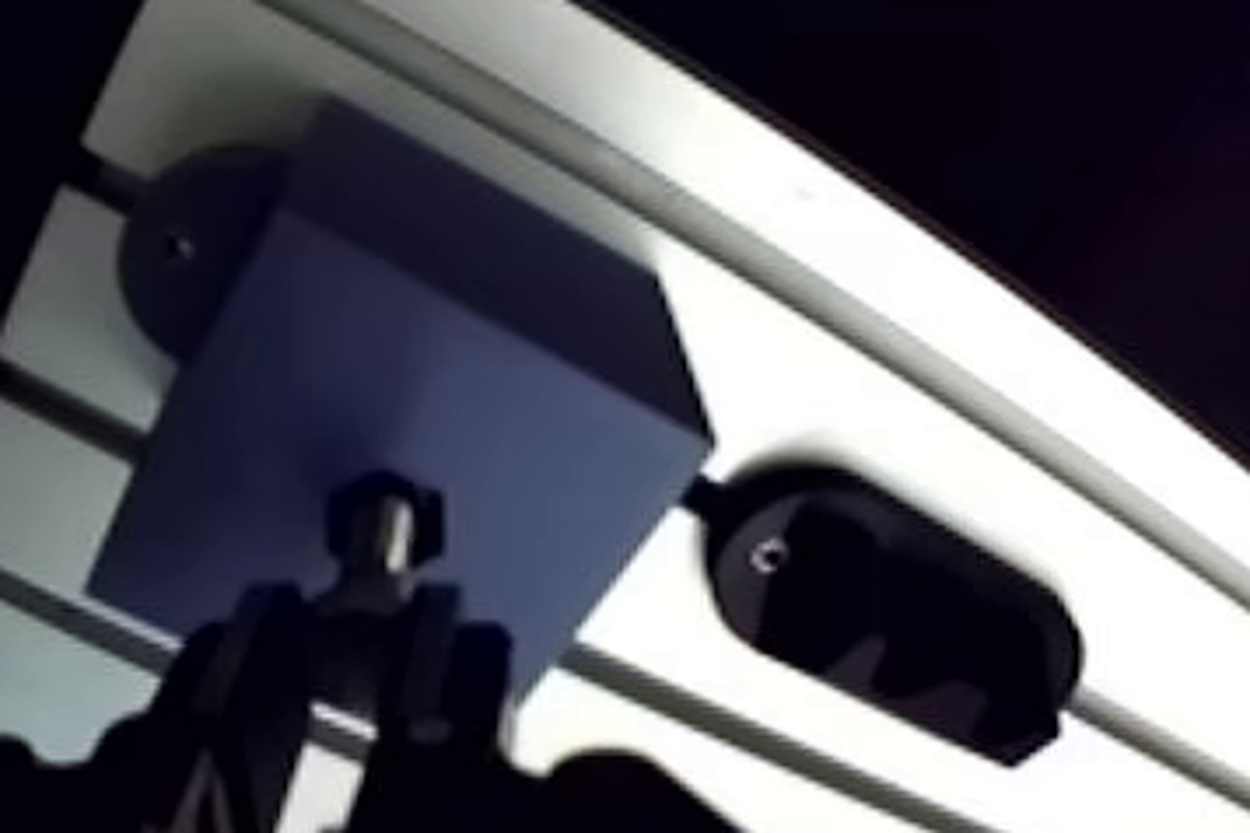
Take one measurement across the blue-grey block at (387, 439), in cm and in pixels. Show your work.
Physical size ~ 7.3 cm
Opposite edges: (204, 342), (621, 564)
Size in the image = sqrt((621 - 204)**2 + (564 - 342)**2) = 472 px
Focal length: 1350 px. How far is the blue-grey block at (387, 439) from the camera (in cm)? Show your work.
Depth = focal length * physical size / size in the image = 1350 * 7.3 / 472 = 20.9 cm
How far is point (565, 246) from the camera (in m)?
0.24
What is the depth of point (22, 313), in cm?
25.3
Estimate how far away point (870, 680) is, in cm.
27.2
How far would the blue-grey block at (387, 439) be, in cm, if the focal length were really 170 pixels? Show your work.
Depth = focal length * physical size / size in the image = 170 * 7.3 / 472 = 2.6 cm
